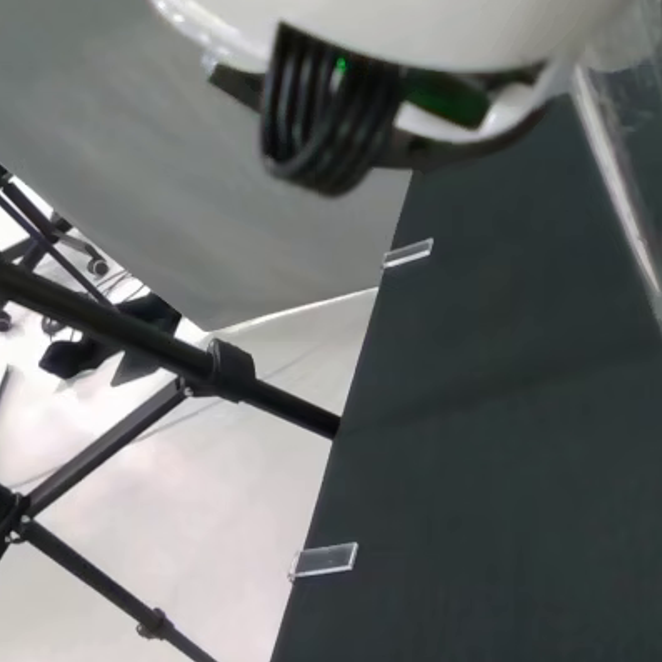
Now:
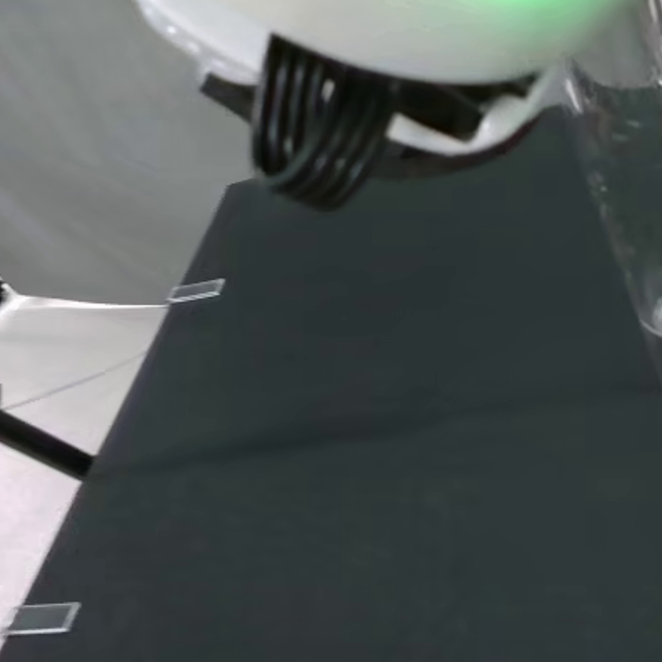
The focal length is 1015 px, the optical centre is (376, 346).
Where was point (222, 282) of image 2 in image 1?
[431, 242]
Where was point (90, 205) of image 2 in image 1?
[263, 205]
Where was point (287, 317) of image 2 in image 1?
[504, 264]
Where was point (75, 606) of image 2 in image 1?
[354, 545]
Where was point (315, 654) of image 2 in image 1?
[599, 565]
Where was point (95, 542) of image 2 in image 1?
[359, 488]
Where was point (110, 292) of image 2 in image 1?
[288, 287]
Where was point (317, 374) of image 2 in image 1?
[545, 311]
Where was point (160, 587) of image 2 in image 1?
[431, 521]
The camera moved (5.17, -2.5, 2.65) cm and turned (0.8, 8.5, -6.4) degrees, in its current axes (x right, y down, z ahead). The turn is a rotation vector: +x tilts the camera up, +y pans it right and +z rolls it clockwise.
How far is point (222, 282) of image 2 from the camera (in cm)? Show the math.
In image 1: (431, 242)
Lens distortion: small
Corrected for the turn = (431, 242) rotated by (-0.8, -8.5, 6.4) degrees = (291, 254)
Shift in x = 291 - 222 = 69 px
Pixels from centre = 291 - 376 = -85 px
Depth = (focal length · move right - pixels from centre · move ahead) / shift = (1015 · 5.17 - (-85) · 2.65) / 69 = (5247.55 - (-225.25)) / 69 = 5472.8 / 69 = 79.3 cm
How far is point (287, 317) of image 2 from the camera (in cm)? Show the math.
In image 1: (504, 264)
Lens distortion: small
Corrected for the turn = (504, 264) rotated by (-0.8, -8.5, 6.4) degrees = (360, 285)
Shift in x = 360 - 287 = 73 px
Pixels from centre = 360 - 376 = -16 px
Depth = (focal length · move right - pixels from centre · move ahead) / shift = (1015 · 5.17 - (-16) · 2.65) / 73 = (5247.55 - (-42.4)) / 73 = 5289.95 / 73 = 72.5 cm
